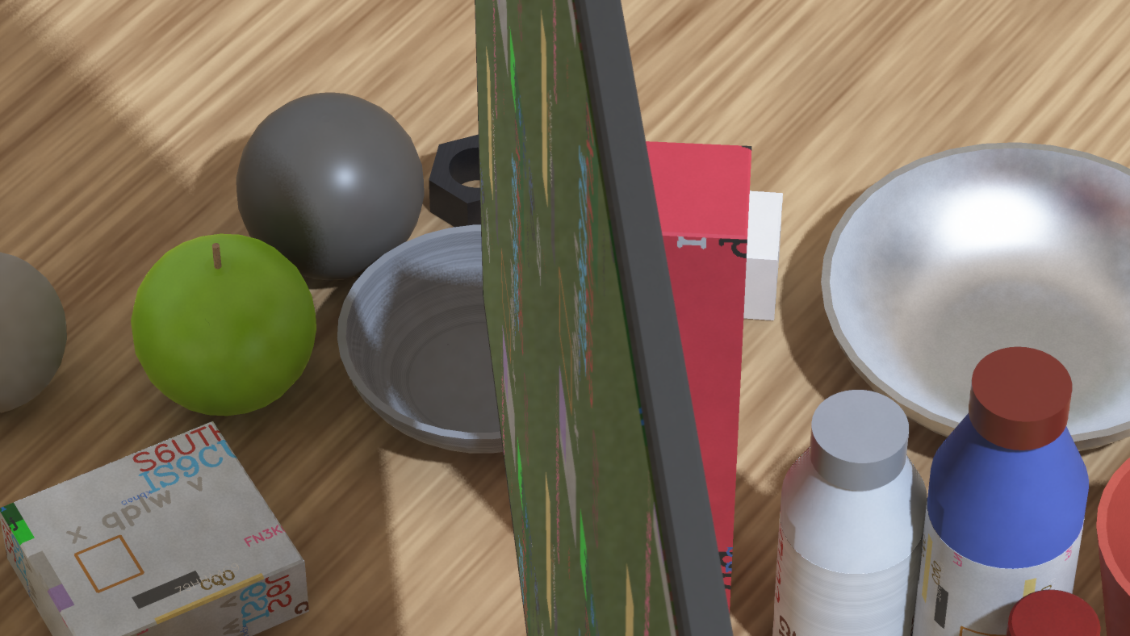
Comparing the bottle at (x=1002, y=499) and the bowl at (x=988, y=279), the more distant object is the bowl.
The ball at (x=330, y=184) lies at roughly 1.29 m from the camera.
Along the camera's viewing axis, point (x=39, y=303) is 1.27 m out.
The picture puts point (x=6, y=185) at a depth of 1.37 m.
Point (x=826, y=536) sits 1.16 m from the camera.
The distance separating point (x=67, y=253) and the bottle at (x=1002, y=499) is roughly 0.39 m.
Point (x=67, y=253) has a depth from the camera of 1.35 m.
